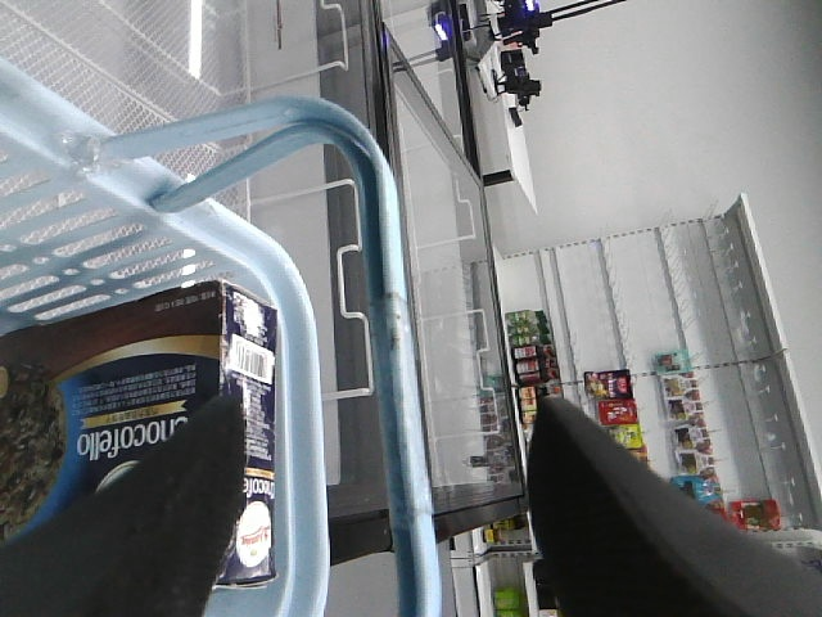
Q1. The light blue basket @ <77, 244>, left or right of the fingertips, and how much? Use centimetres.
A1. 13.6 cm to the left.

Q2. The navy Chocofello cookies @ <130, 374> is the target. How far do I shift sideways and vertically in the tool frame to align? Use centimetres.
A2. 11.3 cm to the left and 6.8 cm down.

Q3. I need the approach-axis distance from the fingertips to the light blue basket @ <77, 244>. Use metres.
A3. 0.166 m.

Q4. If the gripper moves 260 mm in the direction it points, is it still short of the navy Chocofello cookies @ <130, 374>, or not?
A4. Nope.

